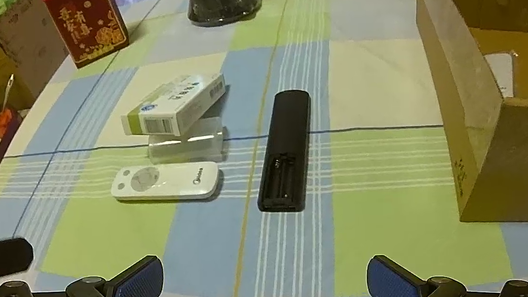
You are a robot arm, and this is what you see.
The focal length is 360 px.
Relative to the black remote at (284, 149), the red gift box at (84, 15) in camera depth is farther.
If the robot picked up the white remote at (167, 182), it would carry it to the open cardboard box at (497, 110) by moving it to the right in the frame.
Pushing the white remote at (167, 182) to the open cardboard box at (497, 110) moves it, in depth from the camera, closer
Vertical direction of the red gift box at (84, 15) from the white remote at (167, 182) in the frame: up
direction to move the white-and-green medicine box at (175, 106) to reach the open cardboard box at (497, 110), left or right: right
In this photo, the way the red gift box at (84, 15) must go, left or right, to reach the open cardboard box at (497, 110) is right.
